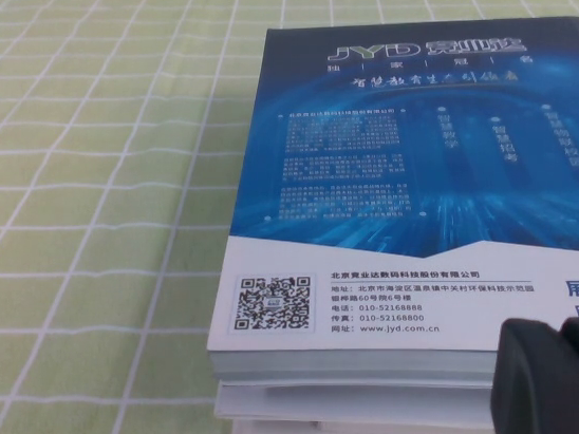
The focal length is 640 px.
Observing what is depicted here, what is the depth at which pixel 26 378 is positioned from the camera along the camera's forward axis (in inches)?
11.33

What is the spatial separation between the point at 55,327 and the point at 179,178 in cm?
13.4

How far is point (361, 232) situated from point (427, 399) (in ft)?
0.236

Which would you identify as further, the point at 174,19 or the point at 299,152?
the point at 174,19

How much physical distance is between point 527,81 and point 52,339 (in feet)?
0.941

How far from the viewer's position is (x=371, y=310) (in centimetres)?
23.5

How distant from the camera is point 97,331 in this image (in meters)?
0.309

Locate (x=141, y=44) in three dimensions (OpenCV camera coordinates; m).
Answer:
(-0.135, -0.157, 0.594)

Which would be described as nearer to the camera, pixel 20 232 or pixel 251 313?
pixel 251 313

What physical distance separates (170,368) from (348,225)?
0.103m

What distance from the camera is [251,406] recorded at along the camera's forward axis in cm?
25.1

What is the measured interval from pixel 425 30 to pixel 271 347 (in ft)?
0.930

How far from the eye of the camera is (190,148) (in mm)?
443

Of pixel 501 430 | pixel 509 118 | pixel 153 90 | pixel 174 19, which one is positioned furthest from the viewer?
pixel 174 19

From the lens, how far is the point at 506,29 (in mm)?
420

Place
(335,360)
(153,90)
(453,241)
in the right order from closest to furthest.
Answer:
(335,360) < (453,241) < (153,90)

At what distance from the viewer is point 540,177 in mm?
290

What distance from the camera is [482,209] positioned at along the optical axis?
0.901 ft

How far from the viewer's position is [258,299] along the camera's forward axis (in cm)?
24.4

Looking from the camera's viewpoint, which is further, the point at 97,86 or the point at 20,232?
the point at 97,86

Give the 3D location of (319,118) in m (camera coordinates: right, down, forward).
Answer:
(0.016, -0.054, 0.349)

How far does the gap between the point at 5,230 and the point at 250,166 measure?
16.0cm

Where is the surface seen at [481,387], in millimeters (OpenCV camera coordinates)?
(70, 62, 232)
